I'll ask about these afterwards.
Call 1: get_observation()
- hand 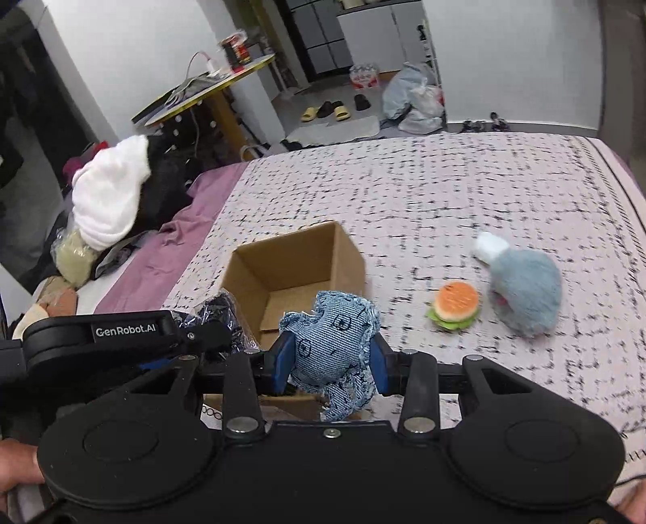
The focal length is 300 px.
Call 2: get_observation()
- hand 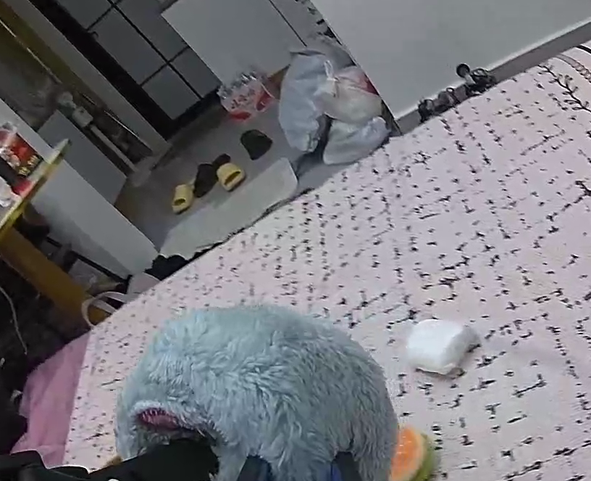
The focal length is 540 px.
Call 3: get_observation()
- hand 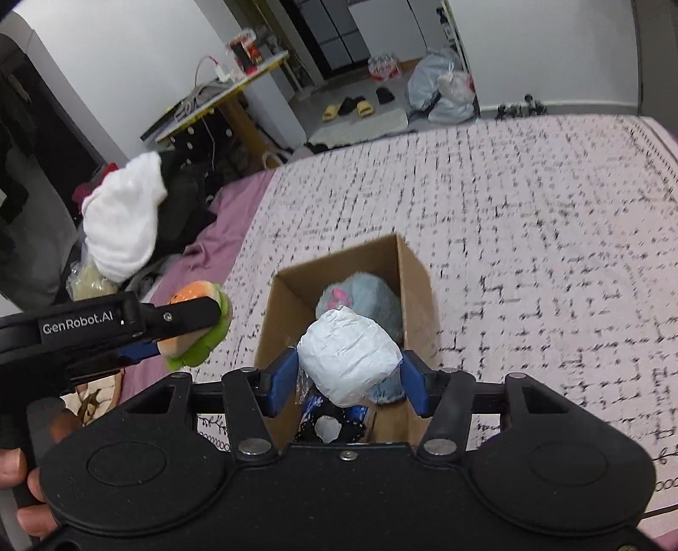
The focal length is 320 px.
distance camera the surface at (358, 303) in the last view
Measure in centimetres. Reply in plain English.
Its depth is about 30.4 centimeters.
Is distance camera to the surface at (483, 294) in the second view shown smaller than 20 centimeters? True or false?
false
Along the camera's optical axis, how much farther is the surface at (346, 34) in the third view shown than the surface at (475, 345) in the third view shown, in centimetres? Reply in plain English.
Depth difference is 219.3 centimeters.
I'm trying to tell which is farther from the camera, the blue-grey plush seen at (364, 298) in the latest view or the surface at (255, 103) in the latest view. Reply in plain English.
It's the surface at (255, 103) in the latest view.
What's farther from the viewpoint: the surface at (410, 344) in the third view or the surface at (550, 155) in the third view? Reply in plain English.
I think the surface at (550, 155) in the third view.
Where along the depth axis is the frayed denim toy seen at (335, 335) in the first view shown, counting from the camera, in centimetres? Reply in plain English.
Its depth is about 13.1 centimeters.
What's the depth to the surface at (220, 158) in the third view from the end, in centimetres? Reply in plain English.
147.1 centimeters.
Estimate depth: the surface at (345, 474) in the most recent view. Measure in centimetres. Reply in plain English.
Looks like 5.0 centimeters.
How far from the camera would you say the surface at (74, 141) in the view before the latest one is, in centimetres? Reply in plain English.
That's 306.6 centimeters.
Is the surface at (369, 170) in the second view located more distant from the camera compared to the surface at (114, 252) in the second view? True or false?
false
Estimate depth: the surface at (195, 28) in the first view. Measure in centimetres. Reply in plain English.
The surface at (195, 28) in the first view sits about 121.8 centimeters away.
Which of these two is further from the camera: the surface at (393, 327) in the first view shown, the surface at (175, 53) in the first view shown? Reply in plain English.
Farther: the surface at (175, 53) in the first view shown
